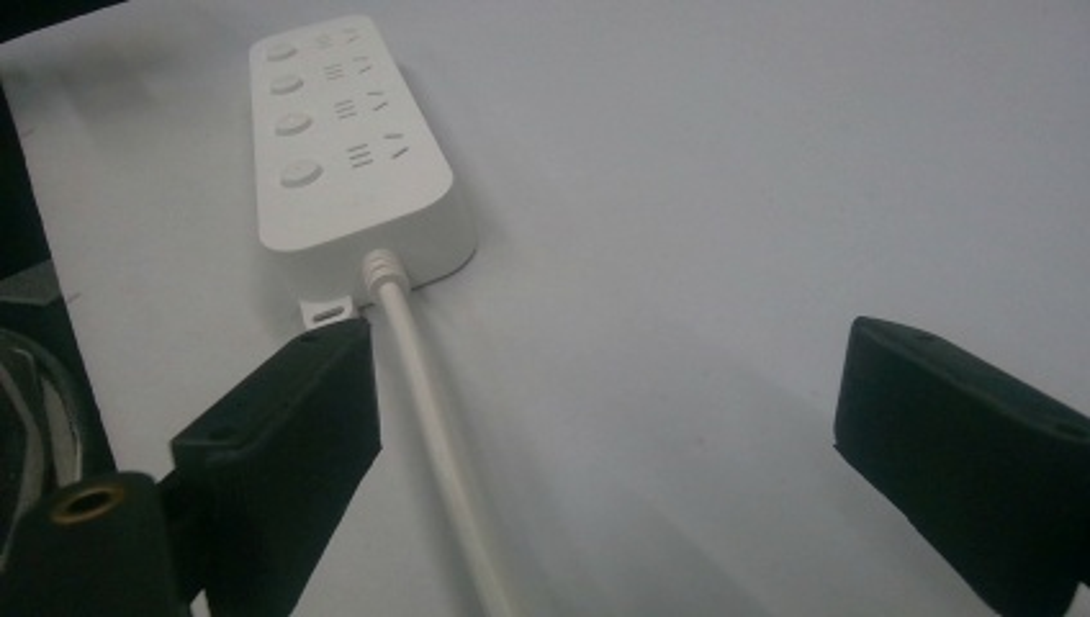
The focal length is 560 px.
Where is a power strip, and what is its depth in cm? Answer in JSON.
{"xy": [353, 173], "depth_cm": 20.1}
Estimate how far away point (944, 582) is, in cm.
12.2
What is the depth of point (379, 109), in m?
0.233
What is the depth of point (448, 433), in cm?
15.2
